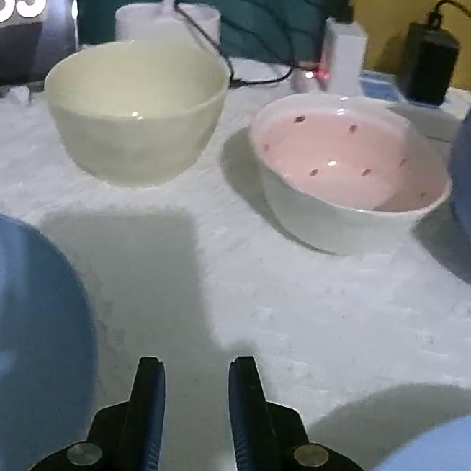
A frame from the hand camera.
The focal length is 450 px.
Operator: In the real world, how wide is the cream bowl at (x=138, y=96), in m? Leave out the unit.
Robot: 0.100
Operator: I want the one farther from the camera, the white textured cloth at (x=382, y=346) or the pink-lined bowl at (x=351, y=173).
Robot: pink-lined bowl
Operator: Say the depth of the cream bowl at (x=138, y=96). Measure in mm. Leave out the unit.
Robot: 322
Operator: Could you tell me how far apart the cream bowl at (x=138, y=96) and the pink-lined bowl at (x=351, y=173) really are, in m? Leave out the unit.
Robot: 0.167
